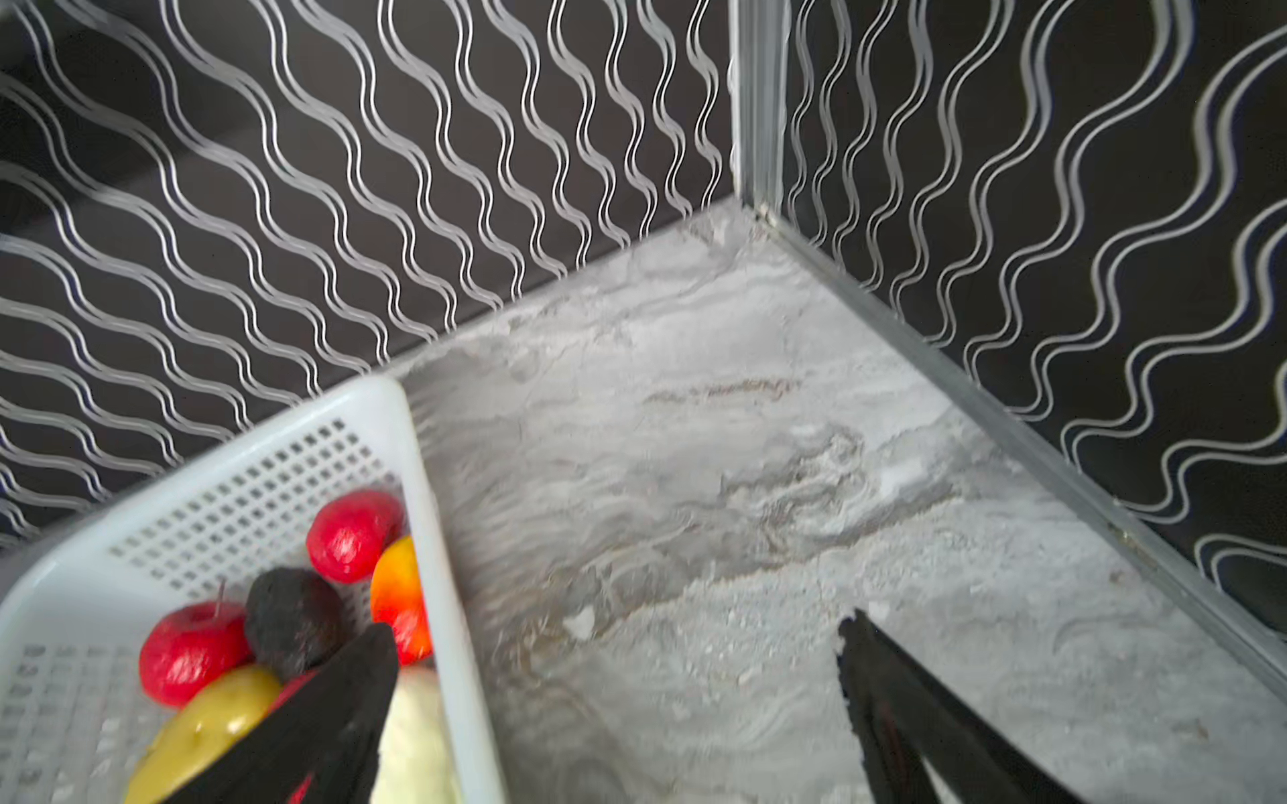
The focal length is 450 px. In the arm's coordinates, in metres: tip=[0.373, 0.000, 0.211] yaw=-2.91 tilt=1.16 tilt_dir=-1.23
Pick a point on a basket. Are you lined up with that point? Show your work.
Basket: pixel (221, 520)
Going straight down, the gripper lands at: (704, 723)
Gap right in the picture ≈ -0.312 m
Gap up in the picture ≈ 0.113 m
Picture right, in the arm's axes = (cos(yaw), sin(yaw)) = (cos(-2.91), sin(-2.91)) = (-0.973, -0.230)
Picture up, in the arm's axes = (-sin(yaw), cos(yaw)) = (0.230, -0.973)
Move = gap right × picture right + gap up × picture up = -0.312 × (-0.973, -0.230) + 0.113 × (0.230, -0.973) = (0.330, -0.038) m
Goal = tip + move = (0.373, 0.000) + (0.330, -0.038) = (0.703, -0.038) m
Length of the move = √(0.330² + (-0.038)²) = 0.332 m
Lined up (within 0.02 m)? 0.332 ≥ 0.02, so no
